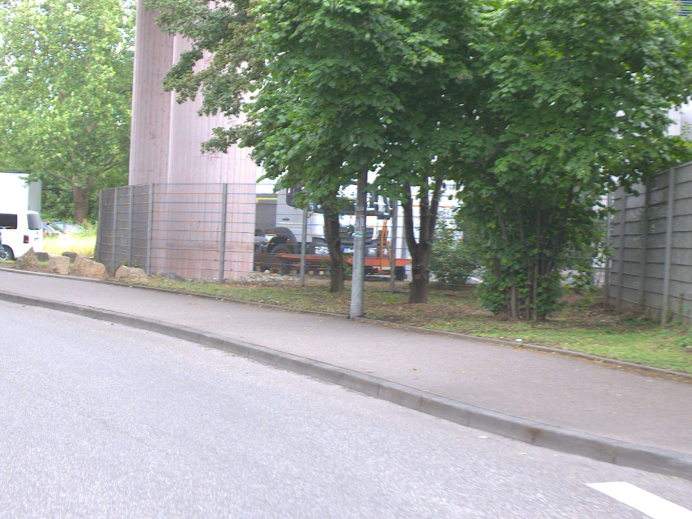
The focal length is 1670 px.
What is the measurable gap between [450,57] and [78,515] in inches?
495

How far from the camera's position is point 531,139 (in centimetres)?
2182

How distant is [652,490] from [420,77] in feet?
38.3

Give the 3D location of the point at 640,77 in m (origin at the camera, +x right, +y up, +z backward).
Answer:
(3.59, 2.20, -20.33)

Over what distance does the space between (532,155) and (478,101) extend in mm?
1712

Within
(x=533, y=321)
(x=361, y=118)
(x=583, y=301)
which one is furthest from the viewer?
(x=583, y=301)

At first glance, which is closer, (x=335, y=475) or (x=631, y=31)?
(x=335, y=475)

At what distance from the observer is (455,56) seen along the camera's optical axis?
21549 millimetres

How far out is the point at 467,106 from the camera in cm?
2212

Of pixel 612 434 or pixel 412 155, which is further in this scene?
pixel 412 155

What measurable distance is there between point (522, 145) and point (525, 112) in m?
0.46

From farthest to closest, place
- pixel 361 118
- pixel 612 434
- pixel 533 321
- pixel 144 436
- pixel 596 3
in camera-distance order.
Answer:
pixel 533 321
pixel 361 118
pixel 596 3
pixel 144 436
pixel 612 434

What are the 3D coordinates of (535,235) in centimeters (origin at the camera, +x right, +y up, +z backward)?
(267, 33, -2347)

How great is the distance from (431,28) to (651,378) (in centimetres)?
701

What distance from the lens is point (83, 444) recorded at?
1150 centimetres

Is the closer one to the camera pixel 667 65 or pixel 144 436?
pixel 144 436

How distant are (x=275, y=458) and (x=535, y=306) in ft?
43.0

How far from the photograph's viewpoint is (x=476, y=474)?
1014cm

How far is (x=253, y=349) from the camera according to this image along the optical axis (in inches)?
717

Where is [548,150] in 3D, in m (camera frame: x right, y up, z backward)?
(2.53, 1.34, -20.76)

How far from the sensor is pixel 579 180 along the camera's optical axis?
23.1 metres

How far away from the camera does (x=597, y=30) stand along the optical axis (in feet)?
64.4

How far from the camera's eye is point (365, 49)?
20.5 meters
